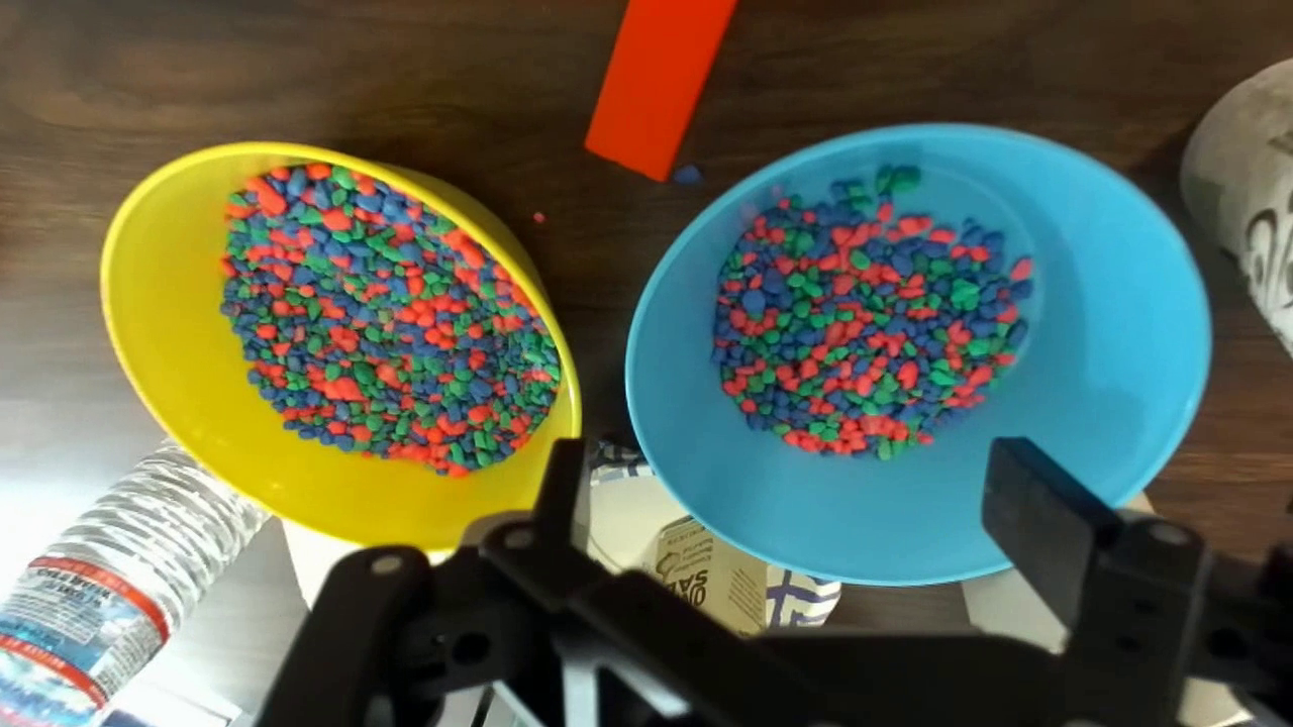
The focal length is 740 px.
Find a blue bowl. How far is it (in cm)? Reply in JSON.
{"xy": [1105, 284], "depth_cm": 22.9}
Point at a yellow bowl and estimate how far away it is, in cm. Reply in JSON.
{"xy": [172, 278], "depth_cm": 28.1}
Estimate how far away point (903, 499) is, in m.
0.295
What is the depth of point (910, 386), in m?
0.285
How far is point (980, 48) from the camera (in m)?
0.236
